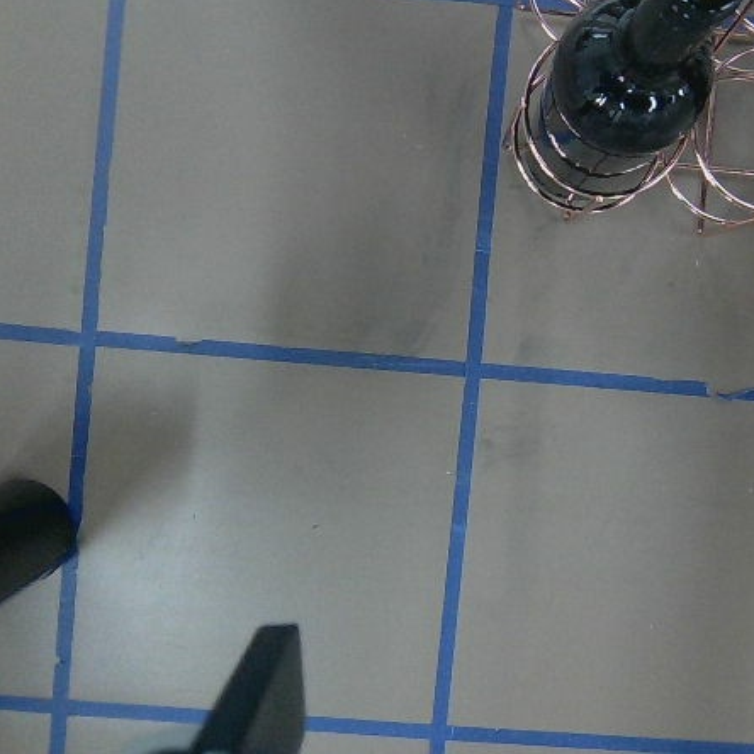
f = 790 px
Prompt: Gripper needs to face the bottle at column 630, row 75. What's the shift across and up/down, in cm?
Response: right 5.2 cm and up 15.7 cm

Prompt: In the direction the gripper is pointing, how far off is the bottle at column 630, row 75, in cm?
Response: 18.7 cm

